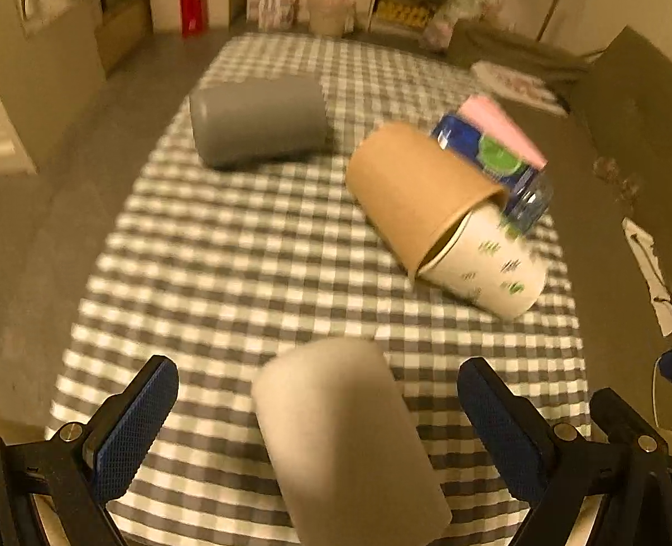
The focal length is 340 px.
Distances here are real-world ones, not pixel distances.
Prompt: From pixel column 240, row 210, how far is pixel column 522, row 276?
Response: Around 0.205 m.

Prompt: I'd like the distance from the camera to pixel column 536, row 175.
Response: Around 0.225 m.

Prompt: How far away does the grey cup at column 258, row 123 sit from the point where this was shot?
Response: Around 0.232 m.

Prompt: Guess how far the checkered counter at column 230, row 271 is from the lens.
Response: Around 0.224 m.

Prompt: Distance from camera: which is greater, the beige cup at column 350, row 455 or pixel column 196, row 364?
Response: Pixel column 196, row 364.

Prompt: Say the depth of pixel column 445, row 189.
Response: Around 0.185 m.

